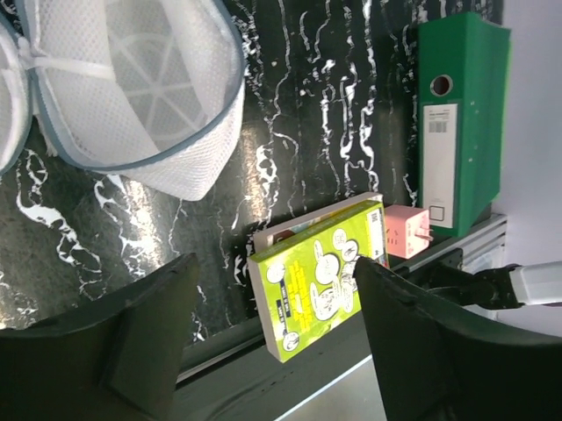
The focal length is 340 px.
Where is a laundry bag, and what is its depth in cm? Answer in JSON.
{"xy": [133, 88], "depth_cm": 29.8}
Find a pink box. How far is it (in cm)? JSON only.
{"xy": [406, 241], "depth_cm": 47.3}
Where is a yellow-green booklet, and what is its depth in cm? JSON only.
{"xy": [320, 281], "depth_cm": 40.5}
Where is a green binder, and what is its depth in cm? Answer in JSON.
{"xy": [461, 115], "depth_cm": 47.9}
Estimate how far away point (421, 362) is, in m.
0.075
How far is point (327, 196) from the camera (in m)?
0.456
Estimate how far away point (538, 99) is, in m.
0.692
